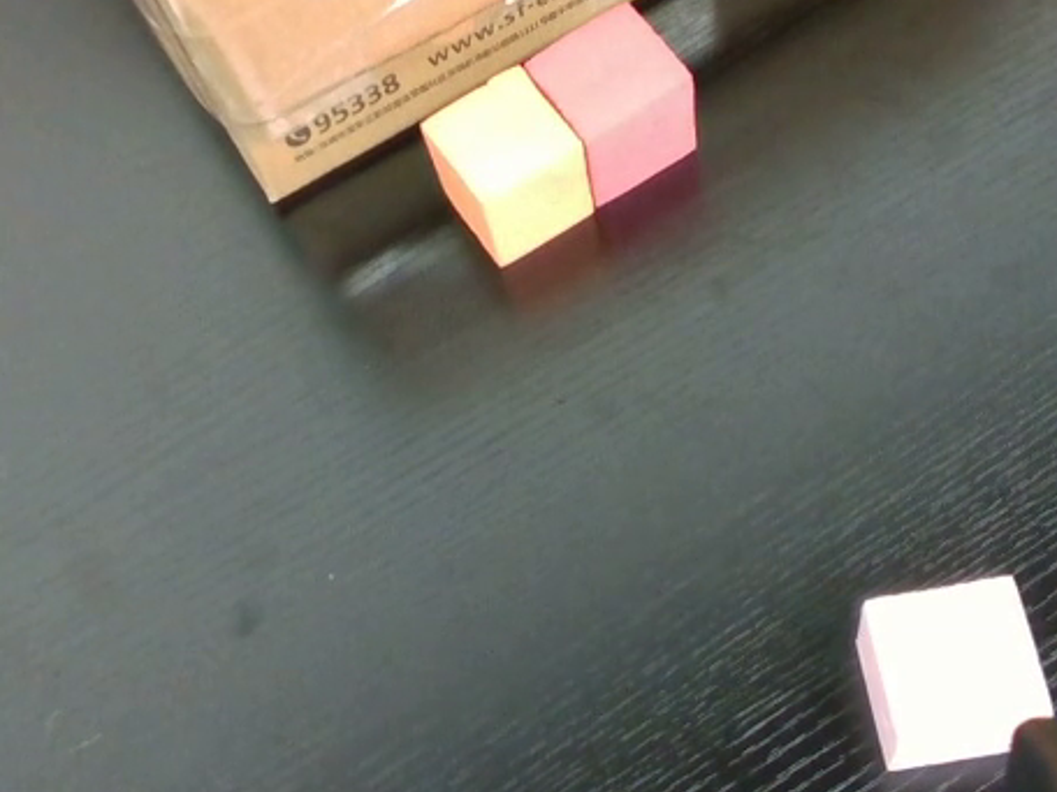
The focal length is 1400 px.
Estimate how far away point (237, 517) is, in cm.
41.1
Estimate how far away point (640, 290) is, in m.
0.426
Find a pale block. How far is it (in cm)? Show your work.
Pixel: (949, 672)
Edges: (932, 590), (974, 758)
Size in the image = sqrt((974 - 932)**2 + (758 - 590)**2) = 173 px
Physical size ~ 4.1 cm
Distance from the camera = focal length * physical size / size in the image = 1400 * 4.1 / 173 = 33.2 cm
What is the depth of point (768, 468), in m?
0.394
